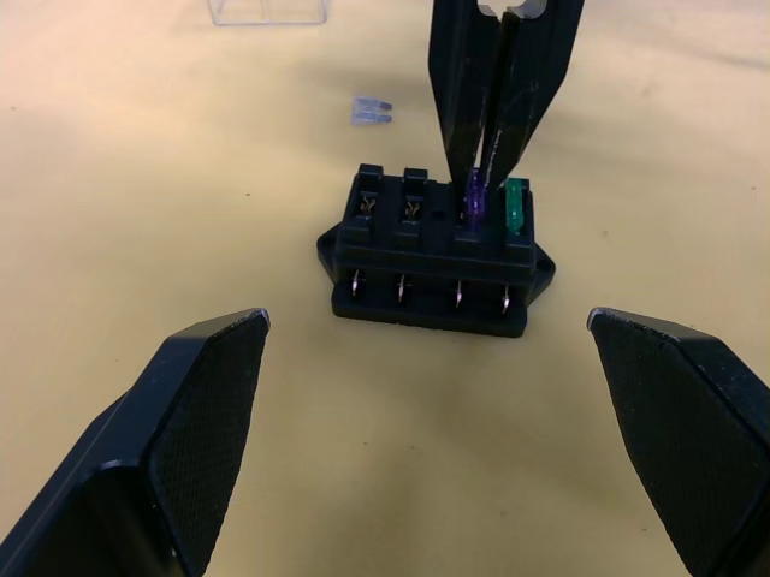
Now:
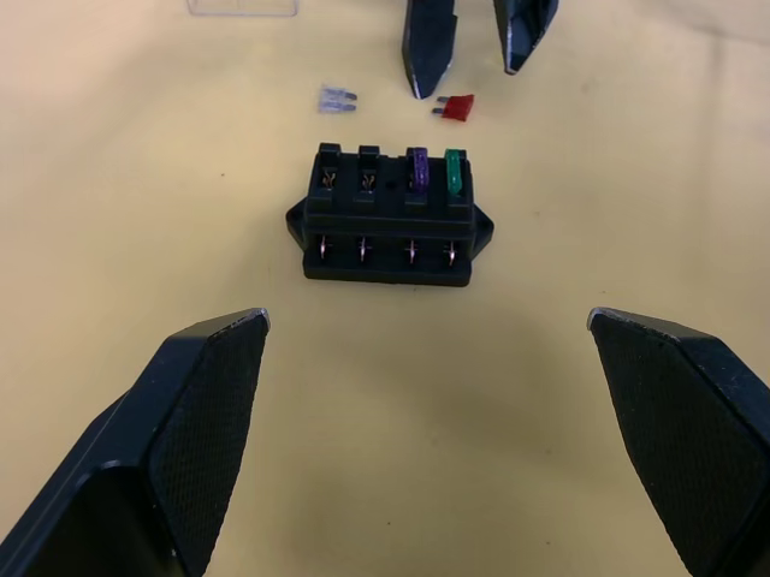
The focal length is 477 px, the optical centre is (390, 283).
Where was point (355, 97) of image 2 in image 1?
[390, 107]
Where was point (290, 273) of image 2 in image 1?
[316, 308]
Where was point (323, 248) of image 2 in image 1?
[355, 284]
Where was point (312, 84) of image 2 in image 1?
[344, 94]
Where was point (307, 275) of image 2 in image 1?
[336, 313]
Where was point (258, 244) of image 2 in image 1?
[281, 275]
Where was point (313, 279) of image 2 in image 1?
[342, 317]
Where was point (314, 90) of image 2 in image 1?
[346, 101]
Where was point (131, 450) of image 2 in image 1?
on the gripper
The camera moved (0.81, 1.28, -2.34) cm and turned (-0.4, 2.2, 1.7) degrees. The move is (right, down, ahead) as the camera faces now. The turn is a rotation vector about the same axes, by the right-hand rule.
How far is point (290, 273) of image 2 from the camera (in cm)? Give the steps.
In image 1: (316, 308)
Lens distortion: small
Corrected for the turn = (316, 308) rotated by (0.4, -2.2, -1.7) degrees = (298, 307)
Shift in y = 307 − 273 = 34 px
Pixels from centre = 307 − 283 = 24 px
Depth = (focal length × move down − pixels from centre × move ahead) ÷ shift = (477 × 1.28 − 24 × (-2.34)) ÷ 34 = (610.56 − (-56.16)) ÷ 34 = 666.72 ÷ 34 = 19.6 cm
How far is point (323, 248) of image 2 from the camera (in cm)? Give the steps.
In image 1: (355, 284)
Lens distortion: small
Corrected for the turn = (355, 284) rotated by (0.4, -2.2, -1.7) degrees = (337, 282)
Shift in y = 282 − 248 = 34 px
Pixels from centre = 282 − 283 = -1 px
Depth = (focal length × move down − pixels from centre × move ahead) ÷ shift = (477 × 1.28 − (-1) × (-2.34)) ÷ 34 = (610.56 − 2.34) ÷ 34 = 608.22 ÷ 34 = 17.9 cm
